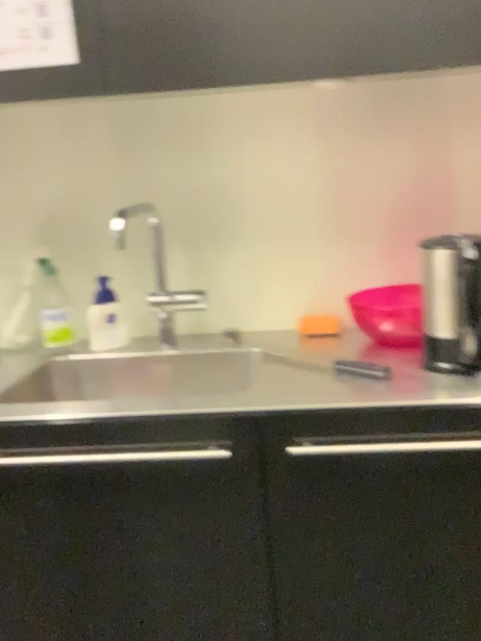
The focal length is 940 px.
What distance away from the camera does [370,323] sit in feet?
6.57

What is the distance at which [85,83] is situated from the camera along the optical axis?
1.77 meters

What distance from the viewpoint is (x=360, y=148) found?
6.77ft

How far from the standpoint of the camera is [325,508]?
1602 mm

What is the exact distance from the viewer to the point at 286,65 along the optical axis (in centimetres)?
171

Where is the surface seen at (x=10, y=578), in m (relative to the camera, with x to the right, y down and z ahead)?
(-0.42, 0.47, 1.74)

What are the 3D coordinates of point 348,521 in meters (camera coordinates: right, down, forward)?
(0.18, 0.34, 1.60)

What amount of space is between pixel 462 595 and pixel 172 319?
933mm

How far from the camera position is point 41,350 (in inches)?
86.6

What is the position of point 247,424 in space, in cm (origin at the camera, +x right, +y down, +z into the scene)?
(1, 18, 159)

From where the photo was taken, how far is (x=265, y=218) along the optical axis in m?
2.13

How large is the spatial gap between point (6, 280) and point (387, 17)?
1100 millimetres

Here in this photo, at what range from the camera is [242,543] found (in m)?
1.65

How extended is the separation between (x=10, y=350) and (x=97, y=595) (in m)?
0.74

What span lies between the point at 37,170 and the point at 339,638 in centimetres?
123

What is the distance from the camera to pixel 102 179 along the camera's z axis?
2.17 m
